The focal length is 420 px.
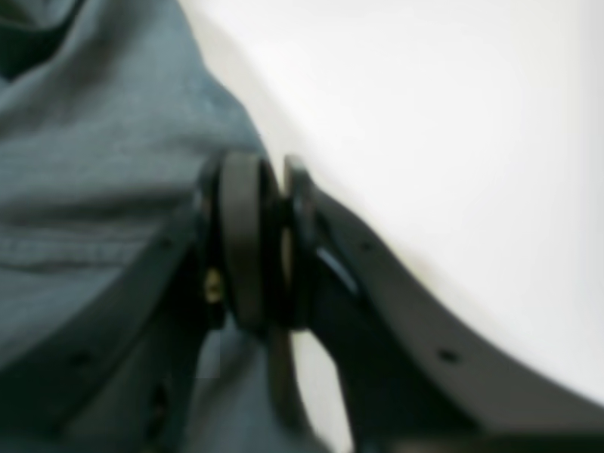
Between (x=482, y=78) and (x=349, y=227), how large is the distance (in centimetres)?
9.0

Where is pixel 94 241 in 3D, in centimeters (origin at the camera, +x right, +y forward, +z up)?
(-7.0, 13.3, -0.5)

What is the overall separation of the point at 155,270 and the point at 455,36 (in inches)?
5.12

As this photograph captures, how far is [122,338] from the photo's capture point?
0.060m

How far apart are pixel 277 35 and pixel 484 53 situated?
0.072 m

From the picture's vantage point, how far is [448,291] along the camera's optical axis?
13.8 centimetres

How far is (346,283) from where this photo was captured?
0.078 meters

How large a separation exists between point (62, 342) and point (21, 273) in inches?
3.79

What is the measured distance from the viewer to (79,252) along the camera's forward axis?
0.133 m

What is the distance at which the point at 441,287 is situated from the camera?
138mm

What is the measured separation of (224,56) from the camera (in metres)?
0.151

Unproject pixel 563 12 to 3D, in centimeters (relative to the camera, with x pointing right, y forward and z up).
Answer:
(8.8, 14.5, 7.2)

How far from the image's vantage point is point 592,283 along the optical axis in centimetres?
13.6

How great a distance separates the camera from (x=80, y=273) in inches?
5.25

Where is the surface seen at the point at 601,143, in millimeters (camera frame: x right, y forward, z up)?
(96, 140, 27)

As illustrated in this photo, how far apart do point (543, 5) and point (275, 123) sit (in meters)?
0.100

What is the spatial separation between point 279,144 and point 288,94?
19 millimetres

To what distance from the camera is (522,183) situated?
14.0cm
